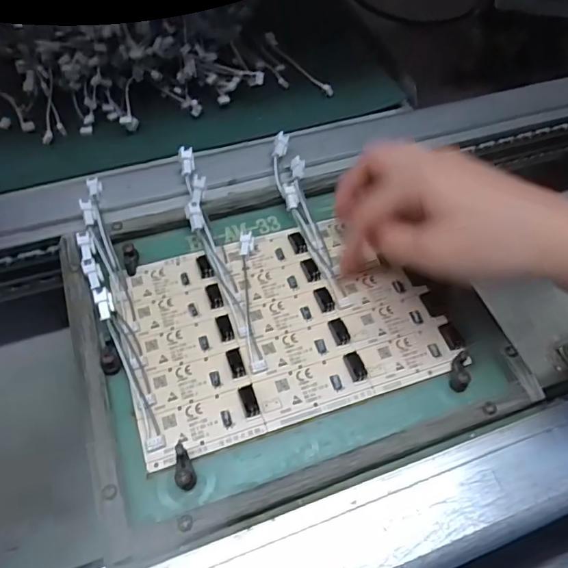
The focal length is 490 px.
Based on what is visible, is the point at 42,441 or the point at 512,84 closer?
the point at 42,441

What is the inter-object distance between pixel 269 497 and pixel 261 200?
196 millimetres

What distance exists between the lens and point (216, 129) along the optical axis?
39.9 cm

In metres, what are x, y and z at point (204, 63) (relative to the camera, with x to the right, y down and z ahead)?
(-0.064, -0.178, 0.398)

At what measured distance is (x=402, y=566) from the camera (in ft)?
0.743

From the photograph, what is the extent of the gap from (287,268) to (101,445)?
0.153 metres

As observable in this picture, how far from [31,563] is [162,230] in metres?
0.250

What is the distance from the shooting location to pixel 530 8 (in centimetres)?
54.2

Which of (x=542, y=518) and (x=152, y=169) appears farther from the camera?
(x=152, y=169)

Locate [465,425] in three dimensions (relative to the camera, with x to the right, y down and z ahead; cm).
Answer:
(9.9, 7.7, 26.6)

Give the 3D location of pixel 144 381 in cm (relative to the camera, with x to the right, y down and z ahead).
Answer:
(-7.9, 5.5, 27.8)

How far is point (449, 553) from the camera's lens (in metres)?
0.233

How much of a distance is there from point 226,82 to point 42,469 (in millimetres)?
334

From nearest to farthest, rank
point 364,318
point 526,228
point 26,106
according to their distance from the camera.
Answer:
point 526,228
point 364,318
point 26,106

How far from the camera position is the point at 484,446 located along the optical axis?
0.861ft

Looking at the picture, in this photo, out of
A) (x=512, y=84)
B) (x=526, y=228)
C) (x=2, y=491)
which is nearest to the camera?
(x=526, y=228)

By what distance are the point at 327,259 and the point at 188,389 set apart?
12.3 cm

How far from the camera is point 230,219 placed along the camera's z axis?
0.350 m

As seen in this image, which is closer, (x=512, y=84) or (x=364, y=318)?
(x=364, y=318)

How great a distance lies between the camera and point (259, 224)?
34.7 centimetres

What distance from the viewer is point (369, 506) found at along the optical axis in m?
0.244

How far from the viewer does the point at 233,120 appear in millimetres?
404

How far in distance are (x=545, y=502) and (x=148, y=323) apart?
236 millimetres
